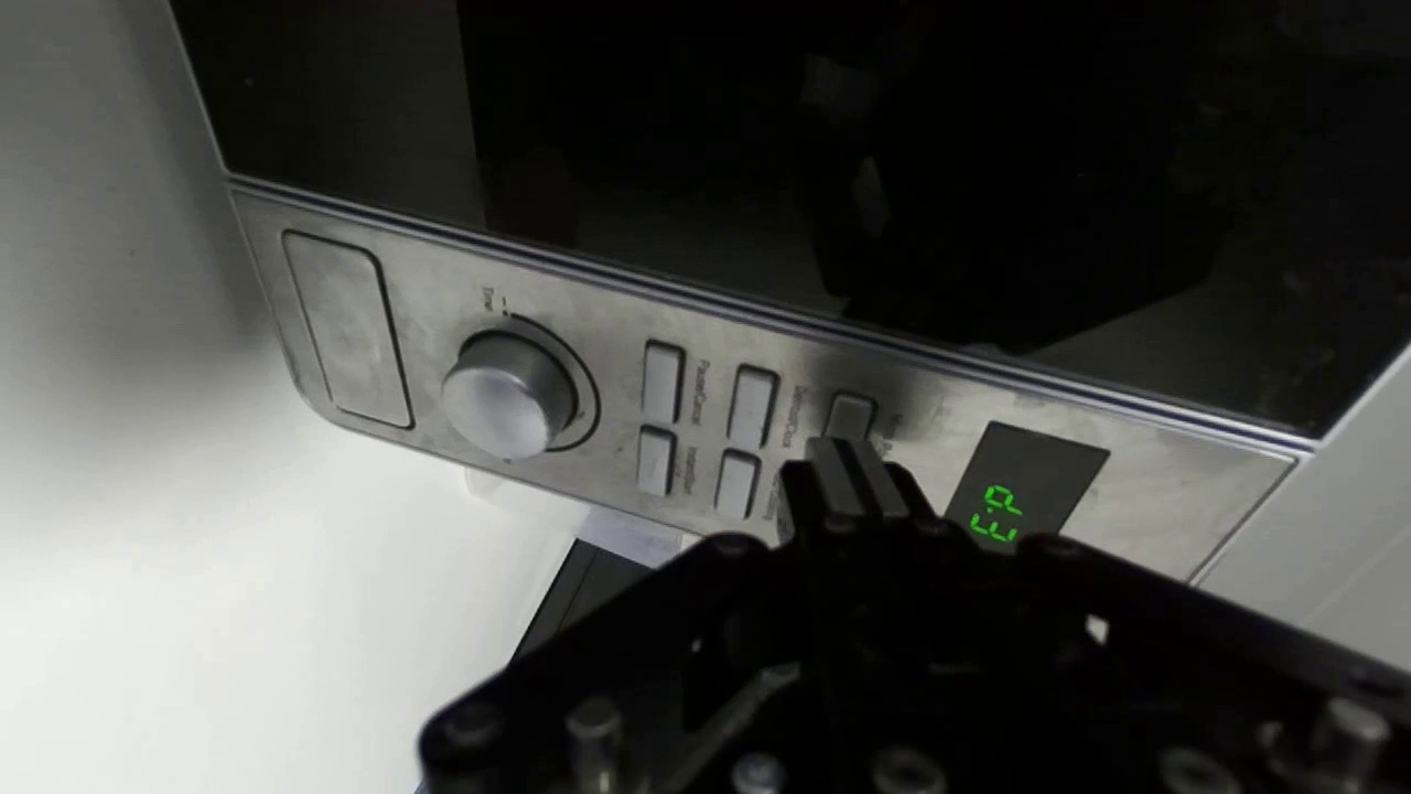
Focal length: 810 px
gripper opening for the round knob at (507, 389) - 1.1 in
